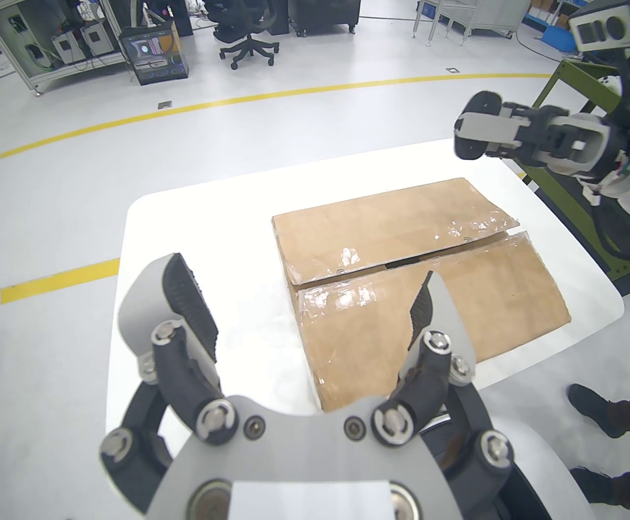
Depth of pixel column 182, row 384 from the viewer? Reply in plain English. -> Depth: 66 millimetres.
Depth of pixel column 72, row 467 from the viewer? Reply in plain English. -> Depth: 737 millimetres.
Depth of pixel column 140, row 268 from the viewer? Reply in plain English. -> Depth: 464 millimetres.
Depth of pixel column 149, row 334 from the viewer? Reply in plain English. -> Depth: 81 millimetres.
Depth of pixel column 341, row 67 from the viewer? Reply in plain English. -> Depth: 2365 millimetres.
